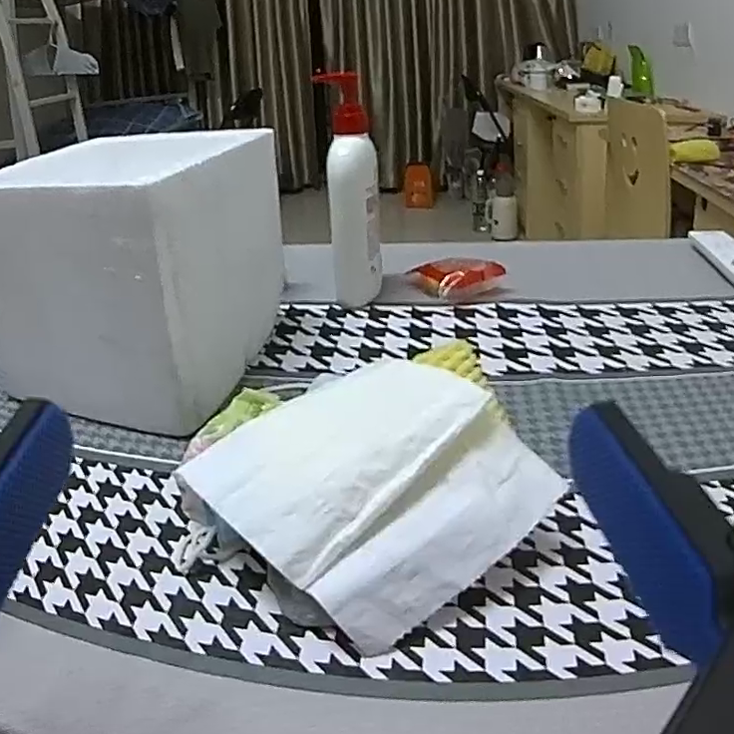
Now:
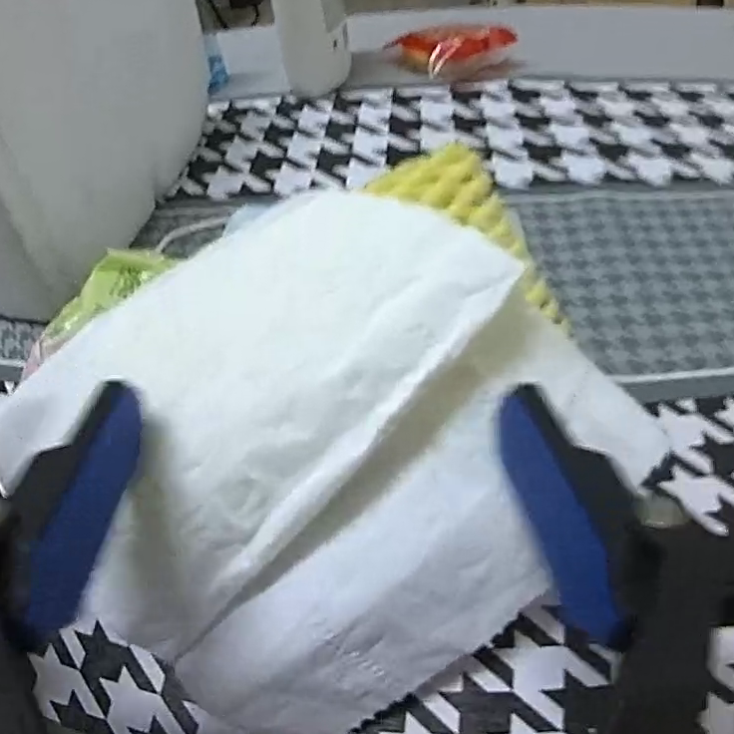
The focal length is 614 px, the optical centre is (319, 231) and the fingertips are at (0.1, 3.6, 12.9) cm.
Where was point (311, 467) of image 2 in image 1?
[387, 481]
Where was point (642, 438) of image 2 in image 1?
[554, 485]
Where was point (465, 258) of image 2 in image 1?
[463, 392]
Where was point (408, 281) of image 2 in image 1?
[437, 399]
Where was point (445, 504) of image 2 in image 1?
[450, 505]
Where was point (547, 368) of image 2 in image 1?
[502, 448]
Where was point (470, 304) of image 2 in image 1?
[463, 411]
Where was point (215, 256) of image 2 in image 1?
[316, 394]
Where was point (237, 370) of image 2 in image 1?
[348, 438]
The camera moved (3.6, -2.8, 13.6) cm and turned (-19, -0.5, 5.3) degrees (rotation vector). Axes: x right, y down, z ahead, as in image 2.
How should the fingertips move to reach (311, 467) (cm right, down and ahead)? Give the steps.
Match in image 1: (387, 481)
Lens distortion: too large to triangulate
Depth by eye ≈ 11.1 cm
Right of the camera ≈ -0.1 cm
Down from the camera ≈ 4.5 cm
From the fingertips = (right, down, depth) − fingertips = (-0.1, 4.5, 11.1) − (0.1, 3.6, 12.9) = (-0.2, 0.9, -1.8) cm
Between the fingers? yes
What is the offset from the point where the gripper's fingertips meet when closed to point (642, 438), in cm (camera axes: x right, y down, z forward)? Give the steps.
Match in image 1: (554, 485)
Lens distortion: too large to triangulate
Depth by eye ≈ 11.3 cm
Right of the camera ≈ 6.9 cm
Down from the camera ≈ 4.4 cm
From the fingertips = (right, down, depth) − fingertips = (6.9, 4.4, 11.3) − (0.1, 3.6, 12.9) = (6.8, 0.8, -1.6) cm
Between the fingers? no
